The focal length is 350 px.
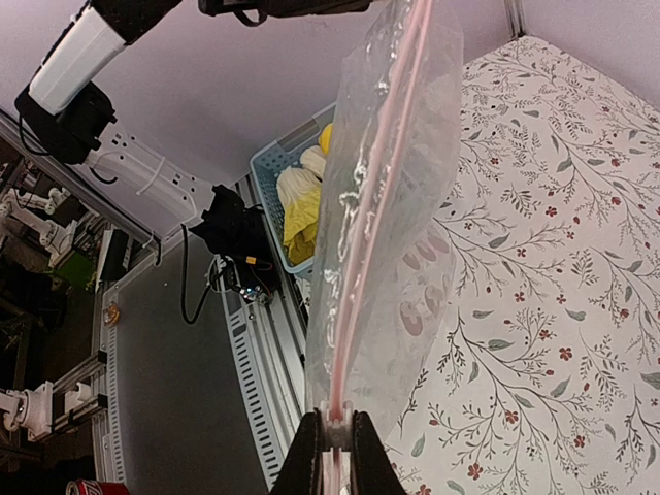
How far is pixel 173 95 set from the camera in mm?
577

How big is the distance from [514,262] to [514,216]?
73 millimetres

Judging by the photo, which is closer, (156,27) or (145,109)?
(156,27)

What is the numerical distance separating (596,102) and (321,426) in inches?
26.65

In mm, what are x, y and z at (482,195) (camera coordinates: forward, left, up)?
(486, -224, 75)

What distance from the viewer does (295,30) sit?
1.857 feet

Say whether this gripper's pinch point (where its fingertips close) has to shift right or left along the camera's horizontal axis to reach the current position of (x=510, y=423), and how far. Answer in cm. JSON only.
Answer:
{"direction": "right", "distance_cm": 19.9}

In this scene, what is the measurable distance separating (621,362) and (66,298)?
11.979ft

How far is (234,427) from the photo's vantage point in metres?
0.466

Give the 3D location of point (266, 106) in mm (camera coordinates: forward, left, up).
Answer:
(661, 130, 279)

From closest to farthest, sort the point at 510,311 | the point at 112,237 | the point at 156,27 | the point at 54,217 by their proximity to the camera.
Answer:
the point at 510,311, the point at 156,27, the point at 112,237, the point at 54,217

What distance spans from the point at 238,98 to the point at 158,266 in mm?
418

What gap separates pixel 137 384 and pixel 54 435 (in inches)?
16.00

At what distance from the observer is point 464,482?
311 millimetres

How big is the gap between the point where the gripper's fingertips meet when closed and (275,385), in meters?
0.417

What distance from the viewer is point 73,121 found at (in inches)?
12.92

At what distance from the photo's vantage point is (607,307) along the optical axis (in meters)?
0.329

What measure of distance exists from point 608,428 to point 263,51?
0.774 meters

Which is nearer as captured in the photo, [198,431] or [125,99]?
[198,431]

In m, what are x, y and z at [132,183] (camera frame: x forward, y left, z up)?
(0.424, 0.272, 0.086)

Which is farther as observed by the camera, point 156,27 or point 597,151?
point 156,27

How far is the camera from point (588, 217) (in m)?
0.393

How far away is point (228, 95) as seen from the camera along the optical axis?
0.617 metres

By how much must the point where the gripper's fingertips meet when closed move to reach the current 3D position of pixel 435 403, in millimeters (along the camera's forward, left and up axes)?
(281, -122, -134)

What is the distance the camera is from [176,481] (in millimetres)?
452

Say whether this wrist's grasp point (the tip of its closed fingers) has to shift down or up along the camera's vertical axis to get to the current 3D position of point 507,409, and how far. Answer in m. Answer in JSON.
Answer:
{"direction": "down", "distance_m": 0.133}

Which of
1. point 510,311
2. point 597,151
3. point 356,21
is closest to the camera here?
point 510,311
